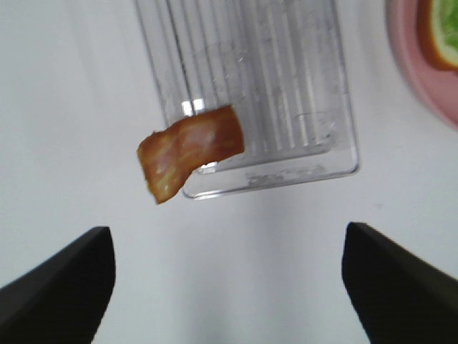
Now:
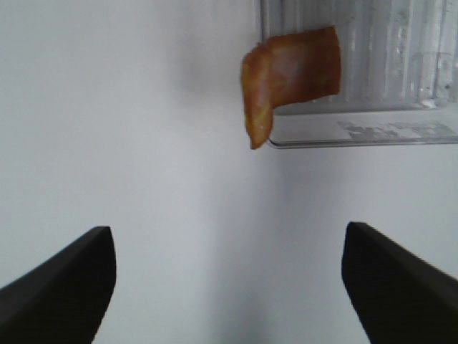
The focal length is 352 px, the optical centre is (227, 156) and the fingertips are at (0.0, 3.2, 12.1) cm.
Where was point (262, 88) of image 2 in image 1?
[162, 160]
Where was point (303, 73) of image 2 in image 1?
[214, 140]
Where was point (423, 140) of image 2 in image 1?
[299, 180]
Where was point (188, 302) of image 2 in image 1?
out of view
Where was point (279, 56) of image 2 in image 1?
[192, 131]
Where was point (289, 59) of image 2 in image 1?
[202, 132]
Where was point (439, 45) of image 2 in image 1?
[312, 107]
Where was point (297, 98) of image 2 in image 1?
[214, 159]
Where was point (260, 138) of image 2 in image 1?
[166, 195]
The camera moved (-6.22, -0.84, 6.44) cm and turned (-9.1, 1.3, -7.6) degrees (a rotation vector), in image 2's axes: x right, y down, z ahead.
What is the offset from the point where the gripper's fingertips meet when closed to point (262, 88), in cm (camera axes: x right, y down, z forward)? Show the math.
Same point in image 1: (162, 160)
Lens distortion: small
With the camera's turn undone = (162, 160) rotated by (9.1, -1.3, 7.6) degrees = (157, 94)
Shift in x = 157 - 262 = -105 px
Pixels from centre = 157 - 227 = -70 px
Depth = (focal length * move right - pixels from centre * move ahead) / shift = (352 * (-6.22) - (-70) * 6.44) / (-105) = (-2189.44 - (-450.8)) / (-105) = -1738.64 / (-105) = 16.6 cm
Right of the camera = (x - centre x) * depth / focal length = (262 - 227) * 16.6 / 352 = 1.7 cm
Down from the camera = (y - centre y) * depth / focal length = (88 - 156) * 16.6 / 352 = -3.2 cm
Offset = (right, down, depth) - fingertips = (1.7, -3.2, 16.6) - (0.0, 3.2, 12.1) = (1.7, -6.4, 4.5) cm
Between the fingers? no
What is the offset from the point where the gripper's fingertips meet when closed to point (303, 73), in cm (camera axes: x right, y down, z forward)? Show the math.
Same point in image 1: (214, 140)
Lens distortion: small
With the camera's turn undone = (214, 140) rotated by (9.1, -1.3, 7.6) degrees = (212, 81)
Shift in x = 212 - 303 = -91 px
Pixels from centre = 212 - 227 = -15 px
Depth = (focal length * move right - pixels from centre * move ahead) / shift = (352 * (-6.22) - (-15) * 6.44) / (-91) = (-2189.44 - (-96.6)) / (-91) = -2092.84 / (-91) = 23.0 cm
Right of the camera = (x - centre x) * depth / focal length = (303 - 227) * 23.0 / 352 = 5.0 cm
Down from the camera = (y - centre y) * depth / focal length = (73 - 156) * 23.0 / 352 = -5.4 cm
Offset = (right, down, depth) - fingertips = (5.0, -5.4, 23.0) - (0.0, 3.2, 12.1) = (5.0, -8.6, 10.9) cm
Between the fingers? no
